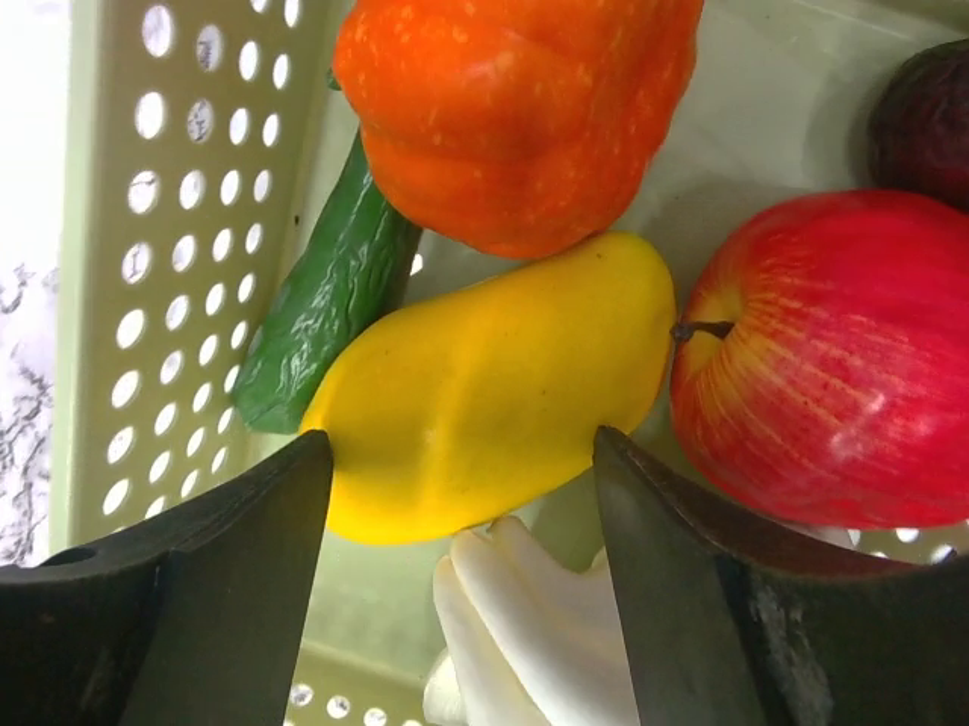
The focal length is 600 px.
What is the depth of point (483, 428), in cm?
14.2
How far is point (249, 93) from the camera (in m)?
0.140
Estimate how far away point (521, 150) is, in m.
0.111
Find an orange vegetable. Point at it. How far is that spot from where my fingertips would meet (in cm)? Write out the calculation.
Where the fingertips would meet: at (464, 444), depth ≈ 14.9 cm
Orange vegetable: at (517, 117), depth ≈ 10.4 cm
Forward = object depth − fingertip depth = 10.4 − 14.9 = -4.5 cm
Right of the fingertips ≈ 1.1 cm
Down from the fingertips ≈ -6.4 cm
Total distance = √(forward² + right² + down²) = √((-4.5)² + 1.1² + (-6.4)²) = 7.9 cm
